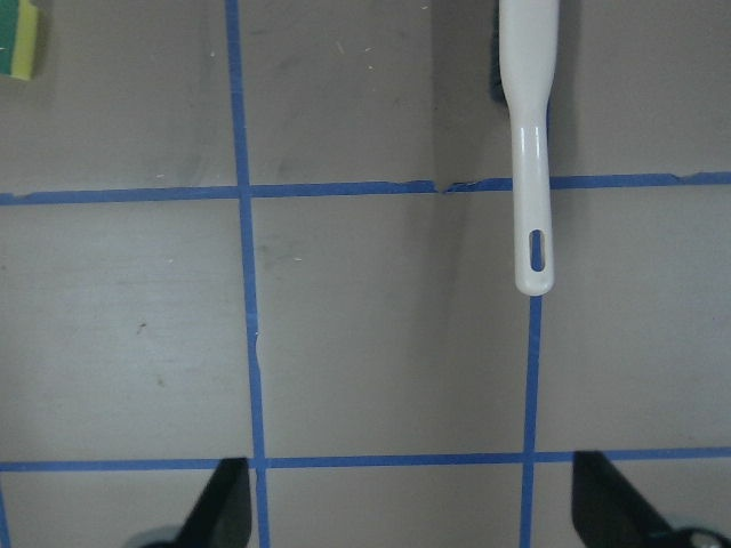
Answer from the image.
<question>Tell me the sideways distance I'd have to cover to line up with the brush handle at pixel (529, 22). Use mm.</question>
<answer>94 millimeters to the right.</answer>
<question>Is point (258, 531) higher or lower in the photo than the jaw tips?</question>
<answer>Lower.</answer>
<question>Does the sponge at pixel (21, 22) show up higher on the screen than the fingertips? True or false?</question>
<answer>True.</answer>
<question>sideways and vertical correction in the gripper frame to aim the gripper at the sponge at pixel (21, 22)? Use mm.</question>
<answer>271 millimeters to the left; 221 millimeters up.</answer>
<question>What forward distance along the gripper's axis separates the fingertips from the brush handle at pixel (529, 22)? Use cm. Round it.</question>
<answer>22 centimeters.</answer>
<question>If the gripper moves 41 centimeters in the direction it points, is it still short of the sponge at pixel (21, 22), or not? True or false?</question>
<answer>False.</answer>
